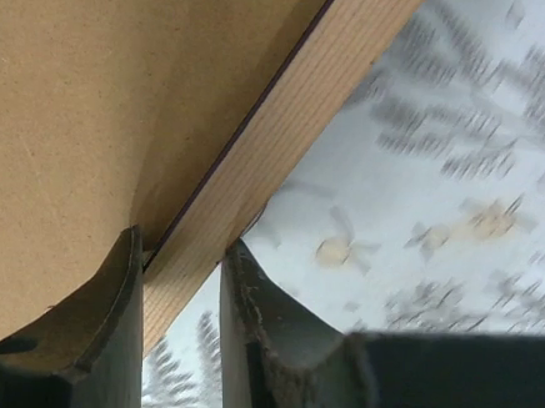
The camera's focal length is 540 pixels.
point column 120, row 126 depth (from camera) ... 0.141 m.
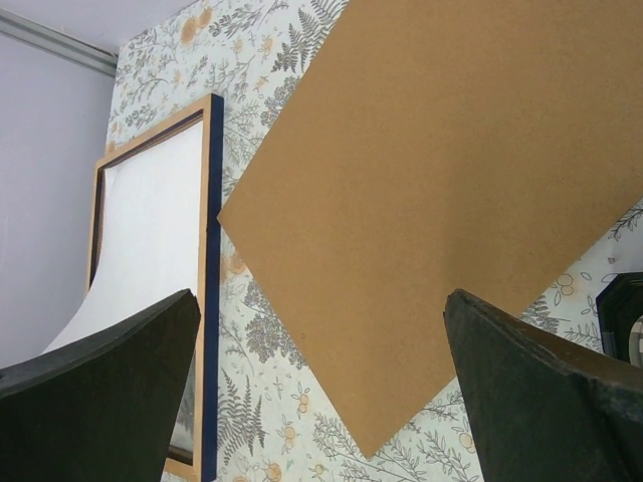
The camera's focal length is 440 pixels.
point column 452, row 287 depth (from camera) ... 0.310 m.
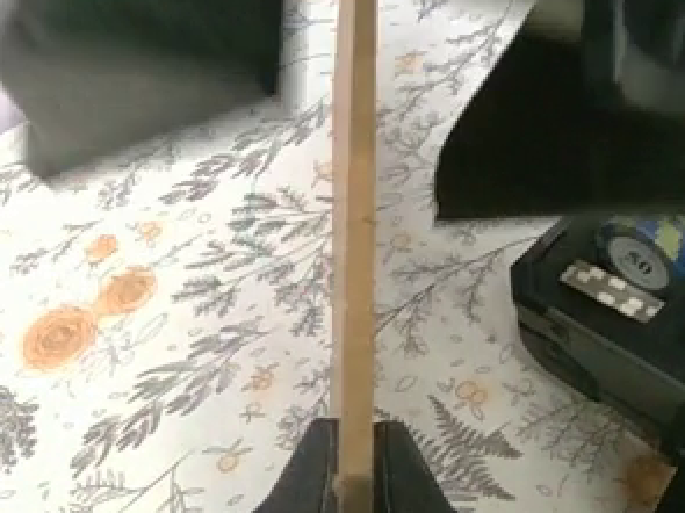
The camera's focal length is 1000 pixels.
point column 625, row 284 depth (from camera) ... 0.359 m.
